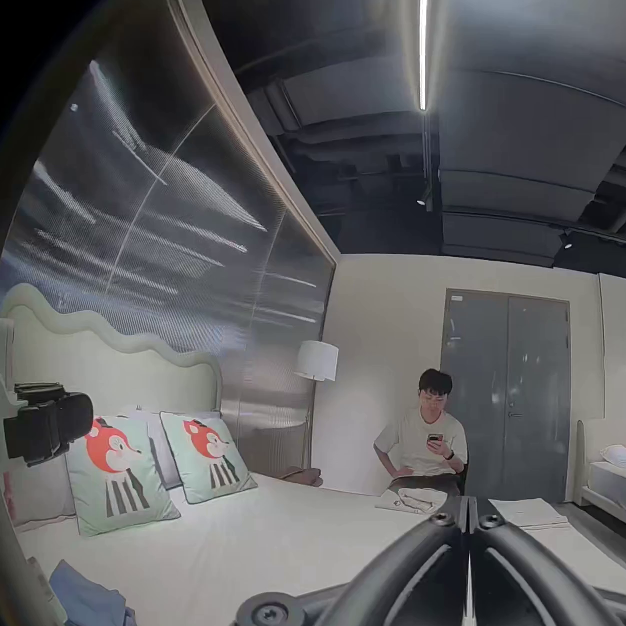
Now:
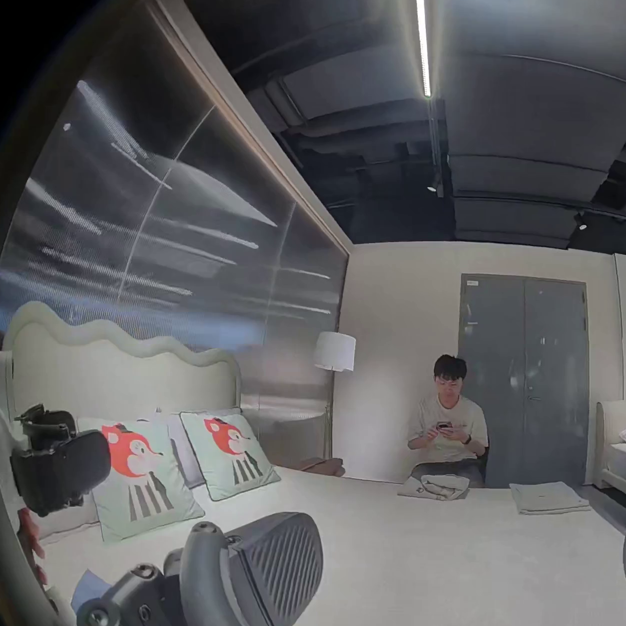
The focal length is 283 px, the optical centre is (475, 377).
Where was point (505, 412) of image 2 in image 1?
[485, 428]
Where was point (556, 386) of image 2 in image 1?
[537, 403]
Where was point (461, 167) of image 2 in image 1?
[451, 183]
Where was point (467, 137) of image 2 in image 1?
[459, 152]
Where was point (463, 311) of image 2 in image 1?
[447, 326]
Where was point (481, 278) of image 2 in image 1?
[465, 293]
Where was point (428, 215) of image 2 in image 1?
[416, 228]
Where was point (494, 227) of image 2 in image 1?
[481, 243]
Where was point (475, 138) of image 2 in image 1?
[467, 154]
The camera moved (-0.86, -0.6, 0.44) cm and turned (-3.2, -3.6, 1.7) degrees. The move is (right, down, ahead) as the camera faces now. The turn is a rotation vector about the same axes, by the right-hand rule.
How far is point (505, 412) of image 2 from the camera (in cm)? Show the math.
In image 1: (485, 428)
Lens distortion: small
Without the rotation = (485, 428) rotated by (3.2, 3.6, -1.7) degrees = (504, 411)
Parallax in x = 504 - 505 = -1 px, too small to triangulate
Estimated depth: about 294.6 cm
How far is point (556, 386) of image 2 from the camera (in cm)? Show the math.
In image 1: (537, 403)
Lens distortion: small
Without the rotation = (537, 403) rotated by (3.2, 3.6, -1.7) degrees = (556, 385)
Parallax in y = 385 - 386 = -1 px, too small to triangulate
Estimated depth: about 298.1 cm
